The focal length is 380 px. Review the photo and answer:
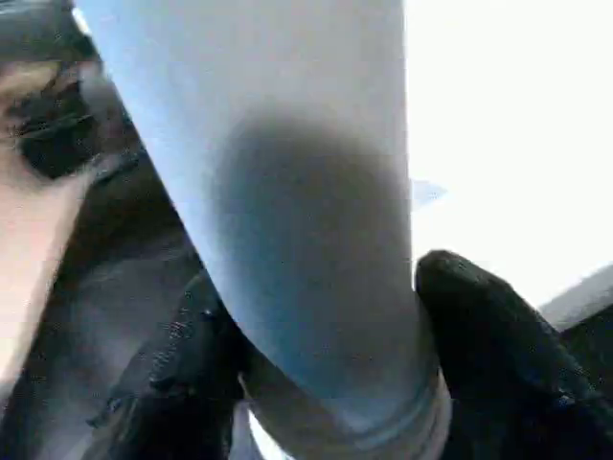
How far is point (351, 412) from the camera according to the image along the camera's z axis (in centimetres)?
7.9

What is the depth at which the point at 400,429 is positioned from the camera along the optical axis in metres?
0.081

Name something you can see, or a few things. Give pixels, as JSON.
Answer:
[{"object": "leg", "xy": [288, 192]}]
